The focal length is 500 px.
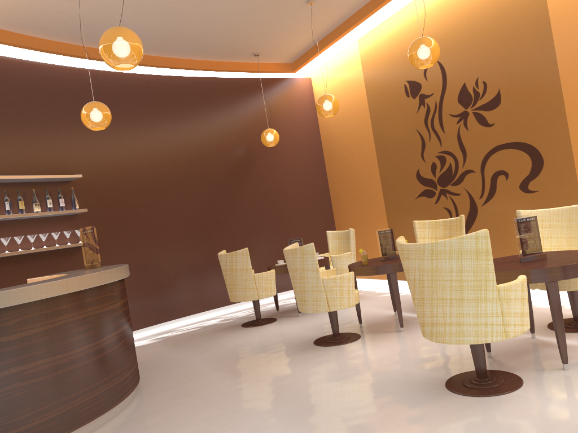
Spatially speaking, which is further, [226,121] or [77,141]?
[226,121]

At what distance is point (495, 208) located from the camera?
5.89m

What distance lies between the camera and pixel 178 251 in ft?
24.7

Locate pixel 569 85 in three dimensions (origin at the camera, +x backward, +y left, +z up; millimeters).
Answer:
(-4905, -2746, 1281)

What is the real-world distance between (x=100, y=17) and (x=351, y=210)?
4781 mm

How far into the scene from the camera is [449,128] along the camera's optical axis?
20.8 ft

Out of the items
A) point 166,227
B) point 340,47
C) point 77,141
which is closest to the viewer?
point 77,141

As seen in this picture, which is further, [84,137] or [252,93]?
[252,93]

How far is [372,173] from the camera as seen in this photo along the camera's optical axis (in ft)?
25.9

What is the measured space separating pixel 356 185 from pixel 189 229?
282 centimetres

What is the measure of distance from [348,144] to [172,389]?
5.30m

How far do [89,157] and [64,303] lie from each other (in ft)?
12.5

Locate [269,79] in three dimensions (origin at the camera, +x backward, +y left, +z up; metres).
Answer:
(-8.73, 0.34, 2.39)

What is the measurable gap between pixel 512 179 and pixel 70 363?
479 cm

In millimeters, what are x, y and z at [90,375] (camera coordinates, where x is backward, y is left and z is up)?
(-3535, 1401, -1122)

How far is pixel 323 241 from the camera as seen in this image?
29.3ft

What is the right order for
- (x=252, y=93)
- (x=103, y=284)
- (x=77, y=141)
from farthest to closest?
(x=252, y=93) > (x=77, y=141) > (x=103, y=284)

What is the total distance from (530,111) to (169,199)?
498 cm

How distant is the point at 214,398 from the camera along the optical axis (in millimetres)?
3813

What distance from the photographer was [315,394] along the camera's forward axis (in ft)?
11.7

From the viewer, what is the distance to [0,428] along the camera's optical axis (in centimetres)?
301

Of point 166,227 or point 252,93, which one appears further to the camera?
point 252,93

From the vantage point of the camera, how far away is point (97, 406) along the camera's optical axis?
355 cm
